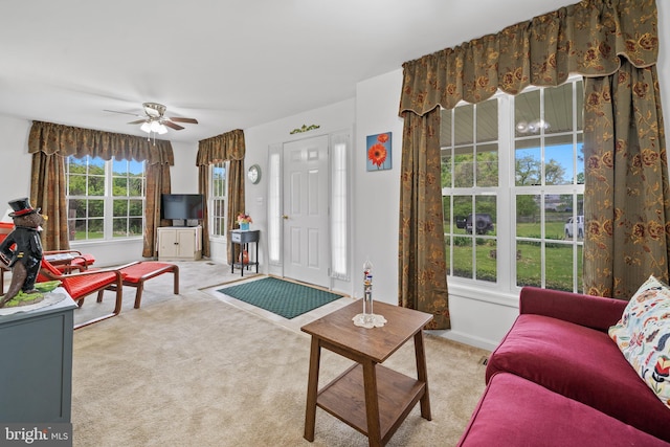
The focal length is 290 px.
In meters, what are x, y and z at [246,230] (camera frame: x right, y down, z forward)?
(-1.47, 0.12, 4.87)

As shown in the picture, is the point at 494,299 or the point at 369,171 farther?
the point at 369,171

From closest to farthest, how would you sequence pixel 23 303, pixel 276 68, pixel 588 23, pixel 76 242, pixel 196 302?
pixel 23 303
pixel 588 23
pixel 276 68
pixel 196 302
pixel 76 242

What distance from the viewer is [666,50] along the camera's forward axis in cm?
175

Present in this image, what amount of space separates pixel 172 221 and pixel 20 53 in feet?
12.6

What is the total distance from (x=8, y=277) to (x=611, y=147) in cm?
719

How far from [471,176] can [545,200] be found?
588 millimetres

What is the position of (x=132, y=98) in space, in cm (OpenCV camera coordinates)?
(-250, -154, 363)

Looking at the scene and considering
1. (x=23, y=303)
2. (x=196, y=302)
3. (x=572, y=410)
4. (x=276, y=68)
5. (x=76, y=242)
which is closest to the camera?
(x=572, y=410)

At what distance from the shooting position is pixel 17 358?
128 centimetres

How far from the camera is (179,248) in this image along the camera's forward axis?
18.9ft

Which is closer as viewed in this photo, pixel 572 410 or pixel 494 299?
pixel 572 410

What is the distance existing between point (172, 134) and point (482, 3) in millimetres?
5330

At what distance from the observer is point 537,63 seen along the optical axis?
6.92ft

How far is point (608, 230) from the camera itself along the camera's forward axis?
1.84m

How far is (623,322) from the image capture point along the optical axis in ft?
4.75

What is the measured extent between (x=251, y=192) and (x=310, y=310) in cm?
271

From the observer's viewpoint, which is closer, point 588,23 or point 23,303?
point 23,303

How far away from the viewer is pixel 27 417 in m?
1.31

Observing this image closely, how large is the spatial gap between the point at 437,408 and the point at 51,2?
140 inches

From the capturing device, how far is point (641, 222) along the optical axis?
5.90 ft

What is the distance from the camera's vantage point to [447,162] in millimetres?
2762

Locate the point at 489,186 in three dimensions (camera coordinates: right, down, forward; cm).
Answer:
(132, -31, 251)
